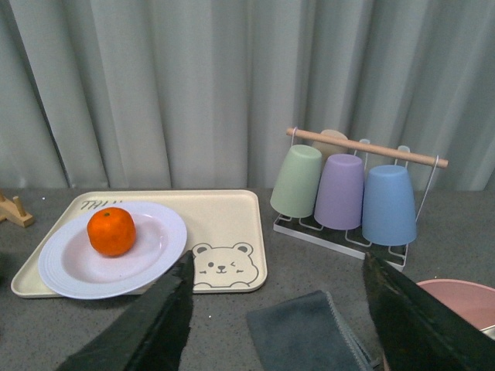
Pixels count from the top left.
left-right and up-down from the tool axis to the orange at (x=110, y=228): Left: 22 cm, down: 22 cm.
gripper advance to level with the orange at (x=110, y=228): 31 cm.
